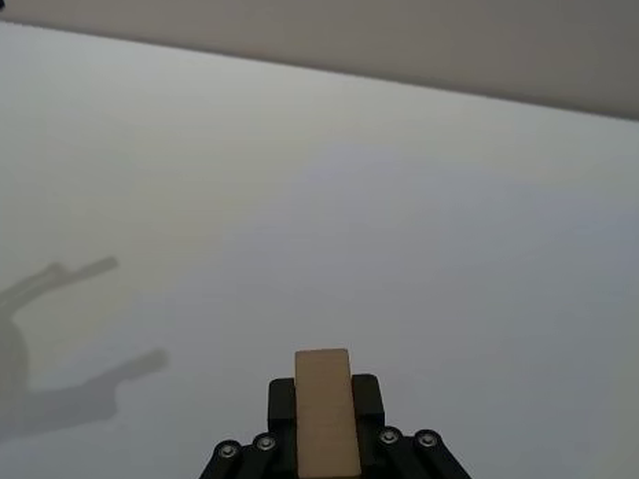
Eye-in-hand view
Taking depth into account, what's the distance between the white sheet at pixel (421, 295) and the point at pixel (327, 424)?
0.136 m
Between the point at pixel (327, 424) and the point at (627, 448), what's closest to the camera?
The point at pixel (327, 424)
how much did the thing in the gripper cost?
i can't tell its price from a photo.
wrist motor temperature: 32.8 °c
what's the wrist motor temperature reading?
32.8 °c
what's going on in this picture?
a black gripper is holding a light brown block in front of a plain white surface, with a shadow on the left.
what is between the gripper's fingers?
a light brown rectangular block is between them.
